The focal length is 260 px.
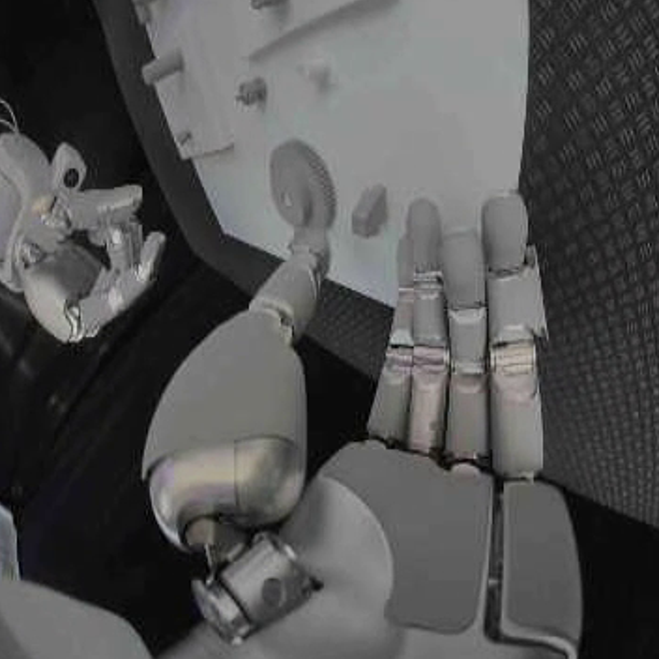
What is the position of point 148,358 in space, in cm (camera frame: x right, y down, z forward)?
(-81.5, 12.0, 99.0)

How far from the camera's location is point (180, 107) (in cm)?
20.2

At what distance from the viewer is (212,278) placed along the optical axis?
1186 millimetres

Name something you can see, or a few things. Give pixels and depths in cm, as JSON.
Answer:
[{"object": "gear", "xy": [302, 182], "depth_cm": 15.2}]

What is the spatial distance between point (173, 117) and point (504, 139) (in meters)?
0.33

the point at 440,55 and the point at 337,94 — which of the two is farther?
the point at 337,94

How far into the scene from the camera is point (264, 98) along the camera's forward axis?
0.470 feet

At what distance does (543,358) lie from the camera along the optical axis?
11.8 centimetres

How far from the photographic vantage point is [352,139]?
0.12m

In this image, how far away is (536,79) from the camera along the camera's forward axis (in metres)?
0.05

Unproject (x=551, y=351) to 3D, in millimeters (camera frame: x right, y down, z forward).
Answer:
(128, 14, 112)

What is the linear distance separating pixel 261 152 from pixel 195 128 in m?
0.10

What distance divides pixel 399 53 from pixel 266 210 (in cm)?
17.5

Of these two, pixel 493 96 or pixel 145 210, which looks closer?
pixel 493 96

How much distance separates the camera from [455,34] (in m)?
0.06

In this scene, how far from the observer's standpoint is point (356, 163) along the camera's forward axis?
131 mm

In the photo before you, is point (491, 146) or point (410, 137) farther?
point (410, 137)

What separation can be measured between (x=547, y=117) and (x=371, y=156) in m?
0.09
